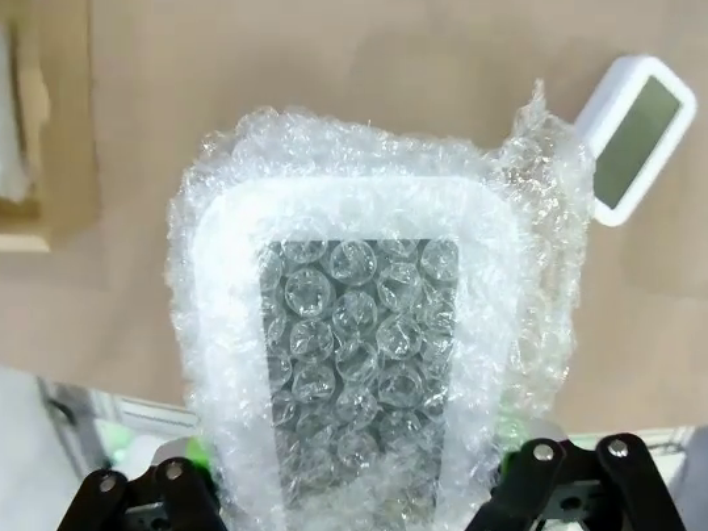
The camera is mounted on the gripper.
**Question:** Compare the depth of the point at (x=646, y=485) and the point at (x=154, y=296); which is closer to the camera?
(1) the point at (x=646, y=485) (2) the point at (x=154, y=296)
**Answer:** 1

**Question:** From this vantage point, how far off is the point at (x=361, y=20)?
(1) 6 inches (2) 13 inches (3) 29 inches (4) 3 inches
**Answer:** 2

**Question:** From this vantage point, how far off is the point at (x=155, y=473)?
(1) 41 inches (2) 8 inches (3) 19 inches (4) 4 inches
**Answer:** 4

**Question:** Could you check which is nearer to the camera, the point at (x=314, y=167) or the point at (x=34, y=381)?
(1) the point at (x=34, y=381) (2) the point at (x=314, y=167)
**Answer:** 2

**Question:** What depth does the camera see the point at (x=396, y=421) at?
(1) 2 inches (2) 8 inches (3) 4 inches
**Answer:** 3

